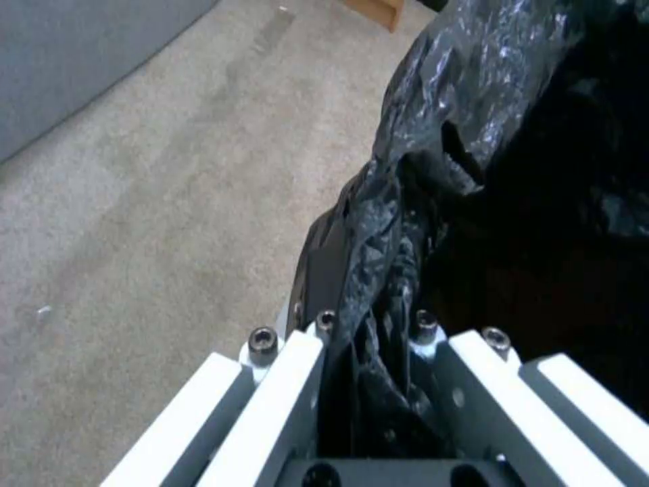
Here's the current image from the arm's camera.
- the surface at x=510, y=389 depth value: 70 millimetres.
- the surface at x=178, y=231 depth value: 491 millimetres.
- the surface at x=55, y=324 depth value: 383 millimetres.
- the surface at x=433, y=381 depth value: 92 millimetres.
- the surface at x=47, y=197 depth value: 457 millimetres.
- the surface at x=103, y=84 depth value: 571 millimetres.
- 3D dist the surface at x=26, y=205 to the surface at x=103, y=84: 212 millimetres.
